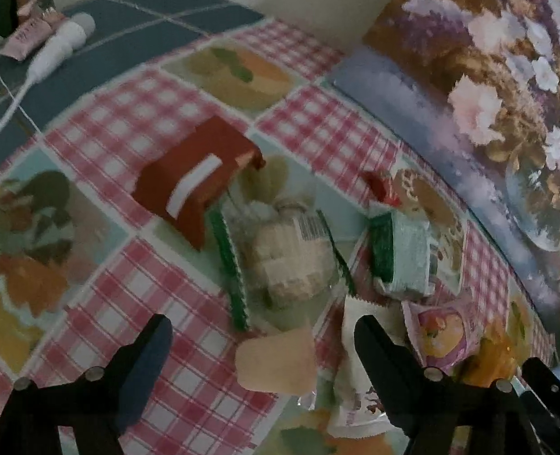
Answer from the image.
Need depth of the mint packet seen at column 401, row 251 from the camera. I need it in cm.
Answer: Approx. 17.8cm
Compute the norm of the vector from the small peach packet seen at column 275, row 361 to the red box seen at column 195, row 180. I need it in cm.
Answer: Approx. 10.3cm
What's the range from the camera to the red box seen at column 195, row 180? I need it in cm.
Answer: Approx. 14.6cm
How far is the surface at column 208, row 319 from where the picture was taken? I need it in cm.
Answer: Approx. 14.1cm
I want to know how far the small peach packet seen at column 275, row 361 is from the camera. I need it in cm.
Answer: Approx. 11.6cm
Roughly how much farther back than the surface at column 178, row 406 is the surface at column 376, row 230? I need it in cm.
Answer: Approx. 8.3cm
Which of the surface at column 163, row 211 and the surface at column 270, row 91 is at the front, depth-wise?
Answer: The surface at column 163, row 211
